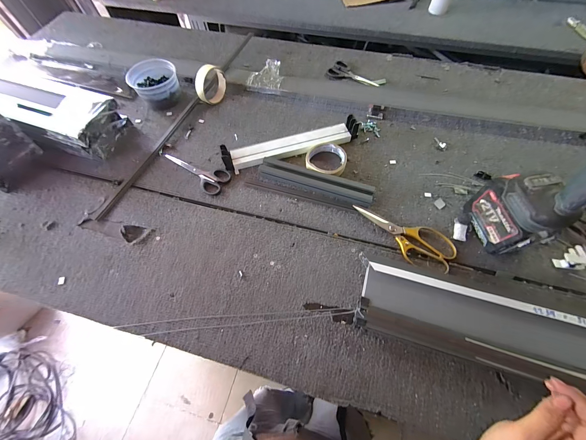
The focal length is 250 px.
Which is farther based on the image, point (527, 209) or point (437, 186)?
point (437, 186)

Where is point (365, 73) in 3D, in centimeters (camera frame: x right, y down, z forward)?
(21.1, -42.9, 72.4)

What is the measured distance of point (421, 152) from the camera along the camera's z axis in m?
0.573

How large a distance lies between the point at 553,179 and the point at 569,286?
0.688 feet

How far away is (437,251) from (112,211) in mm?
652

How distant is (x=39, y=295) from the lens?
45.4cm

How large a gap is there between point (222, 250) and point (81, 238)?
295 mm

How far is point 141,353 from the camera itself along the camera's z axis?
4.781ft

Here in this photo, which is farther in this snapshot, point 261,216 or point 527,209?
point 261,216

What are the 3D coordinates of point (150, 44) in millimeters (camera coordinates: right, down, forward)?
(-486, -600, 847)

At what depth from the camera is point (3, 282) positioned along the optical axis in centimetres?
46.8

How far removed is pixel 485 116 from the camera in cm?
63.7

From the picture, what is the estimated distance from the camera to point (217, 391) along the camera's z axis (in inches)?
52.29

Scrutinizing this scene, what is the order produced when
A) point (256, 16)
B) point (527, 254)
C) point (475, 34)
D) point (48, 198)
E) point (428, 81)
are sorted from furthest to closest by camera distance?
point (256, 16)
point (475, 34)
point (428, 81)
point (48, 198)
point (527, 254)

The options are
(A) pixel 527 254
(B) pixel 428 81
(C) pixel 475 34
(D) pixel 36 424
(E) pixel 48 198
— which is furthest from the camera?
(D) pixel 36 424

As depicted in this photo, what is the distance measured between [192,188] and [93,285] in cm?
25.4

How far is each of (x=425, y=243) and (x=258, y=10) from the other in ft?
4.497

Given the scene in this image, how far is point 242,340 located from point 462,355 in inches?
13.18

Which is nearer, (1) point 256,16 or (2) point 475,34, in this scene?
(2) point 475,34

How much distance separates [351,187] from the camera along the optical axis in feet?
1.689

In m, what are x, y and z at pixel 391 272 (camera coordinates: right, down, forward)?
(0.165, 0.087, 0.416)

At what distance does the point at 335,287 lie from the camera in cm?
43.3

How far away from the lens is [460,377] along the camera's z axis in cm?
37.2
